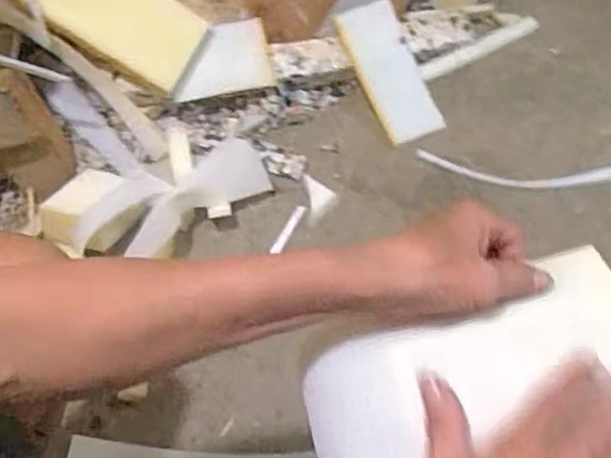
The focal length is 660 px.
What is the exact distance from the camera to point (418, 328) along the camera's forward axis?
41.8cm

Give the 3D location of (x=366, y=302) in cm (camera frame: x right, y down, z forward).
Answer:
(3.6, 4.3, 38.7)

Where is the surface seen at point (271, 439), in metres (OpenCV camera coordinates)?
(-0.037, 0.230, 0.734)

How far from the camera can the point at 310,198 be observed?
920mm

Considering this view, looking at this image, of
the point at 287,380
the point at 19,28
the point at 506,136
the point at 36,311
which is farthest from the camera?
the point at 506,136

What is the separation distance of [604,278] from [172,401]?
525mm

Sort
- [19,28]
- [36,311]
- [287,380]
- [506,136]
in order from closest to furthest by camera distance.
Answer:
[36,311] → [287,380] → [19,28] → [506,136]

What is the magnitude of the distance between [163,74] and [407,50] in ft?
1.252

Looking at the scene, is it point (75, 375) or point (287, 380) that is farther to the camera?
point (287, 380)

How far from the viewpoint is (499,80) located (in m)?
1.008

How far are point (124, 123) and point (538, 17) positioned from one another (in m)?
0.705

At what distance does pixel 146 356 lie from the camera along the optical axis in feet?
1.195

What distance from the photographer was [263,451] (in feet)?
2.382

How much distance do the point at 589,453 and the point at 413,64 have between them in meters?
0.770

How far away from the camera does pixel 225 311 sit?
37.0 cm

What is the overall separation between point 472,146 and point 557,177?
12.9 cm

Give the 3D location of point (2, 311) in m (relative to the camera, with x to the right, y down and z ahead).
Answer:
(-0.155, 0.042, 0.343)

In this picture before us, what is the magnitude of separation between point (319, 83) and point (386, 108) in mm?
110

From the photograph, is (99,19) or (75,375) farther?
(99,19)

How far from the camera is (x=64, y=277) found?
0.355m

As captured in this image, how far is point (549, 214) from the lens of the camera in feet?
2.807

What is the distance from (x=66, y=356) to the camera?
35.0 cm
